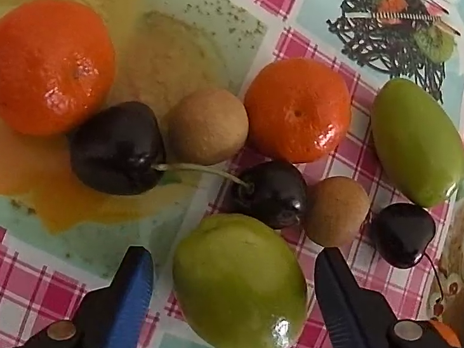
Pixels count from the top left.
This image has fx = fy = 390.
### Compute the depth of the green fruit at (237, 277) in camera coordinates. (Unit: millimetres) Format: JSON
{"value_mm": 106}

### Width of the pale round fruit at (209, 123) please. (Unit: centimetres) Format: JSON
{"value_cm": 2.5}

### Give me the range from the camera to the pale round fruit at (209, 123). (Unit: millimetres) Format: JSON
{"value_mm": 118}

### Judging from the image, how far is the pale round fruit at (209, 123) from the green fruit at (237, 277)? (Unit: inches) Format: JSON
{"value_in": 1.8}

